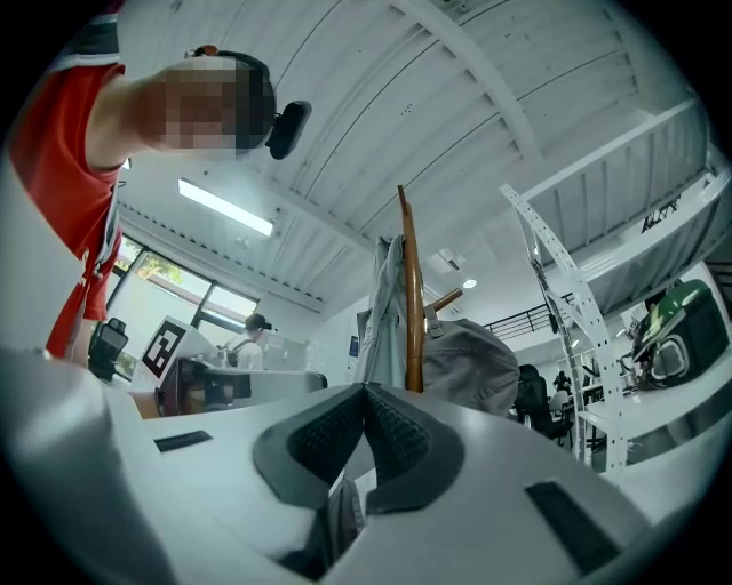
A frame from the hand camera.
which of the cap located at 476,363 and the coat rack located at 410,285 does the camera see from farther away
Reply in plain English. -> The more distant is the coat rack.
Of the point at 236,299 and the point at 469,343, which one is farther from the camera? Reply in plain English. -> The point at 236,299, I'd say.
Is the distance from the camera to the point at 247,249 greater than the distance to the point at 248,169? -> yep
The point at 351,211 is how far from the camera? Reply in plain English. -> About 176 cm.
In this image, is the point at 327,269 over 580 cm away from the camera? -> nope
